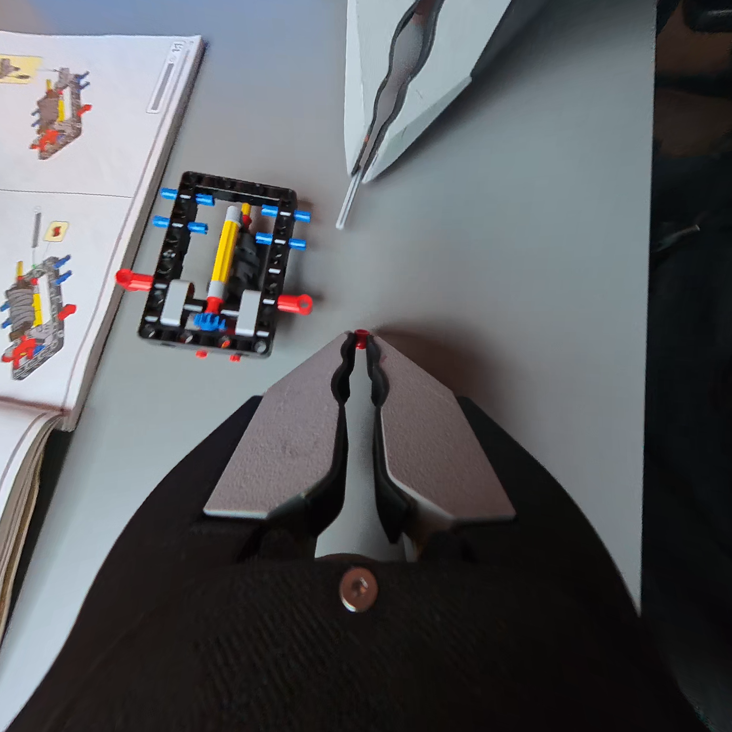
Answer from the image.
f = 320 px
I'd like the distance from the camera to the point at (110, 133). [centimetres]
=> 20.6 centimetres
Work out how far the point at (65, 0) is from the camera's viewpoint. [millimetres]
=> 247 millimetres
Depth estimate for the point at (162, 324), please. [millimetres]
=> 139 millimetres
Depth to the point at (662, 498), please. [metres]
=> 0.202 metres
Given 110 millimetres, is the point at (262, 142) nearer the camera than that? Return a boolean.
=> false
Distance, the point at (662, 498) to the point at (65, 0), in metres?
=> 0.561 metres
